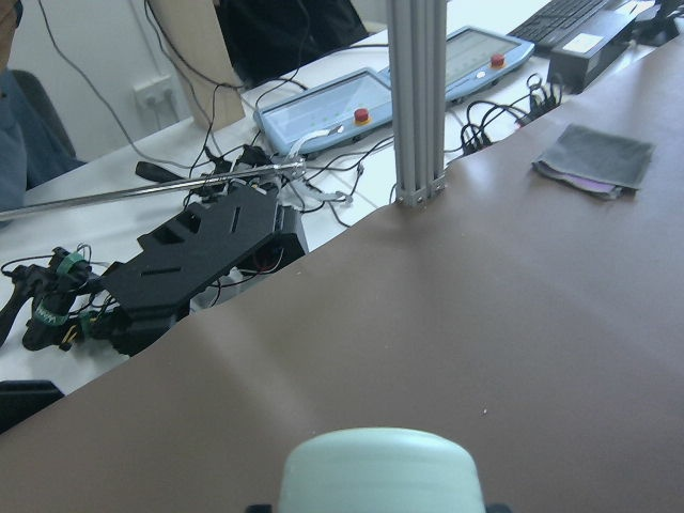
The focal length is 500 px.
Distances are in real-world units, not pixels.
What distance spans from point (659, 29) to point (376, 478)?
130.8cm

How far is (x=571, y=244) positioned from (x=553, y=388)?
203 millimetres

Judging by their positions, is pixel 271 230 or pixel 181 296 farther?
pixel 271 230

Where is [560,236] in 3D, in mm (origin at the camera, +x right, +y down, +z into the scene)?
(267, -28, 608)

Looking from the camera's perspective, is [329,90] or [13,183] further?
[329,90]

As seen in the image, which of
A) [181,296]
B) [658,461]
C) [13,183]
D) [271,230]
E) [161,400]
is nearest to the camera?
[658,461]

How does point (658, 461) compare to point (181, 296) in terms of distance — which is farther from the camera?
point (181, 296)

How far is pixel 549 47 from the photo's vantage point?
1107mm

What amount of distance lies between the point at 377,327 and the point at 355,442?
0.42 meters

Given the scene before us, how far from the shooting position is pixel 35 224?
96.5cm

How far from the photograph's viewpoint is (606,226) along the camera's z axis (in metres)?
0.61

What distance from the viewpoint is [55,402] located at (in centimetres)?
54.3

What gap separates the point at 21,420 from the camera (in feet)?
1.75

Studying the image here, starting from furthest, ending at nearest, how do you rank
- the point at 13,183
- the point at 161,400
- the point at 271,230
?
the point at 13,183 → the point at 271,230 → the point at 161,400

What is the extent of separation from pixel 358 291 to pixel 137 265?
293mm

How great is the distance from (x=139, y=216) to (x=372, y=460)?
90.7cm

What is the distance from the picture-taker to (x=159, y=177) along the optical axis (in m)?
0.91

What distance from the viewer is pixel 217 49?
3.374 feet

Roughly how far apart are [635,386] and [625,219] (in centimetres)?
23.8

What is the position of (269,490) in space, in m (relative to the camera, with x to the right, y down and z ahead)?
(-0.065, 0.206, 0.443)

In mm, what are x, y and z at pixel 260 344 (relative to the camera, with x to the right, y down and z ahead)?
(-92, 96, 557)

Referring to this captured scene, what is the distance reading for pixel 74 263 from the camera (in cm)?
71.8

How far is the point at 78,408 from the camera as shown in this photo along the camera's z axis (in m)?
0.53
